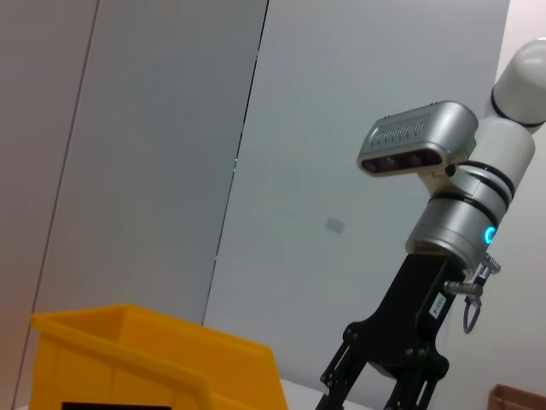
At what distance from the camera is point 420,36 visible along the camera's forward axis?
87.6 cm

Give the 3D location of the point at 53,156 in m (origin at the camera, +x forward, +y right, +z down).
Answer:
(0.532, -0.217, -0.051)

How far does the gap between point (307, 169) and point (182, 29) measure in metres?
0.330

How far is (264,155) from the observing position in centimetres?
94.0

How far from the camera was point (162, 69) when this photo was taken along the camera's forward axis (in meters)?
0.681

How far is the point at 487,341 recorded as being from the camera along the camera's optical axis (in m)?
1.765

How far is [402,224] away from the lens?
870 mm

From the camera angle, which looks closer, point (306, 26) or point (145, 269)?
point (145, 269)

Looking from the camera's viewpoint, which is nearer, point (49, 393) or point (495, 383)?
point (49, 393)

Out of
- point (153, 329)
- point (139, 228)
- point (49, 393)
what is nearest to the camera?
point (49, 393)

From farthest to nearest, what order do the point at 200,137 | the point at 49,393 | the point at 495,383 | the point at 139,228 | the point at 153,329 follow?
the point at 495,383 > the point at 200,137 > the point at 139,228 > the point at 153,329 > the point at 49,393

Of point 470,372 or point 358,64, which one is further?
point 470,372

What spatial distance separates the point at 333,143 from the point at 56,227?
1.666ft

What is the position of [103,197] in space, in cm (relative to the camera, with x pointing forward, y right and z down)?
(61.7, -19.3, -1.1)

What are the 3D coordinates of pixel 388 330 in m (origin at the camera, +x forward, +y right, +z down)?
(0.429, 0.100, 0.101)

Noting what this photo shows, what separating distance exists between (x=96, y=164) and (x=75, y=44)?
5.19 inches

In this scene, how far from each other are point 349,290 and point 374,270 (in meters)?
0.056

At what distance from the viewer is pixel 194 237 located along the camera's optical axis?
854mm

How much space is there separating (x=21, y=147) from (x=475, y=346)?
167.6 cm

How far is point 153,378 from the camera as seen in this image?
0.420 m

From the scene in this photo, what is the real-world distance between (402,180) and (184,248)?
1.238 ft

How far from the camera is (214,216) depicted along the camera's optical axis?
0.909 meters

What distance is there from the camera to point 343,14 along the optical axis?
91.3cm
